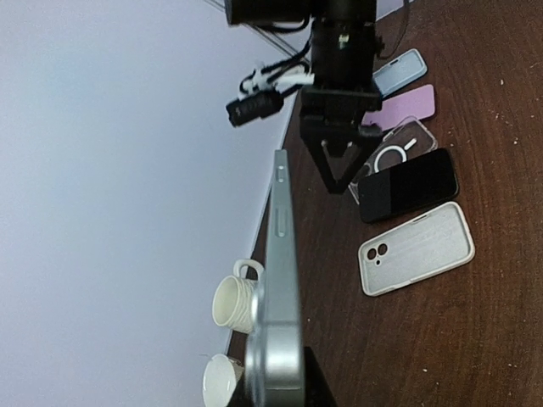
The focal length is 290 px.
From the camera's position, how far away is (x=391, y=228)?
1.193 feet

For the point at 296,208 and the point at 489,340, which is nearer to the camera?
the point at 489,340

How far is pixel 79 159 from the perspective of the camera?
1.505 feet

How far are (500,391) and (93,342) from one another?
24.32 inches

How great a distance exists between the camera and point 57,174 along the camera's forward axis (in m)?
0.43

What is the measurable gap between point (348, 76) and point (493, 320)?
0.875 feet

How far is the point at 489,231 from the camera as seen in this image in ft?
0.82

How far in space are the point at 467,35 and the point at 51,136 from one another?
78.7 centimetres

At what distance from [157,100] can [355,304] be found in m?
0.57

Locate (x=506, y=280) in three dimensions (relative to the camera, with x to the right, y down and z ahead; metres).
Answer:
(0.228, 0.068, 0.219)

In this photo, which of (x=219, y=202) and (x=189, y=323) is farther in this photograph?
(x=219, y=202)

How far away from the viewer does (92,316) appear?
43.4cm

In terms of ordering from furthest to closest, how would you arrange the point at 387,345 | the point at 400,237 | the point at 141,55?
the point at 141,55 > the point at 400,237 > the point at 387,345

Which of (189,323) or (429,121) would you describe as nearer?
(429,121)

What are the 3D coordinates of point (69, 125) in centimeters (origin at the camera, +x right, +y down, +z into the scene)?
(-42.0, -17.2, 44.8)

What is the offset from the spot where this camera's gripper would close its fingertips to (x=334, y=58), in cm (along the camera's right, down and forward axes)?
(4.3, -17.5, 10.9)

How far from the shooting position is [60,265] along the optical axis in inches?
16.35

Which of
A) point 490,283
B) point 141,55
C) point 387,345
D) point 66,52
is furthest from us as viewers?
point 141,55

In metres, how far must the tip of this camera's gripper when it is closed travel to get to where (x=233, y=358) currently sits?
0.50

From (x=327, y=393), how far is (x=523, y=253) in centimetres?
27.6

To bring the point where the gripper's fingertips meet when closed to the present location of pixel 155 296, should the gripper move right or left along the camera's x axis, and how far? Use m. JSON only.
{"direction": "left", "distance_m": 0.246}

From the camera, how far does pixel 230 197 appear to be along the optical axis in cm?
64.4

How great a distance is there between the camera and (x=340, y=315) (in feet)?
1.23

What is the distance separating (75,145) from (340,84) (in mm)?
512

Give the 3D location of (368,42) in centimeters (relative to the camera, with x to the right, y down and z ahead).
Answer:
(7.2, -13.6, 19.4)

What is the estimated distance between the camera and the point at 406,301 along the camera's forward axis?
0.999 feet

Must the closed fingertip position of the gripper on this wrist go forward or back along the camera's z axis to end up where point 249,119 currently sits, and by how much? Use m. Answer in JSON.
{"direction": "forward", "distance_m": 0.169}
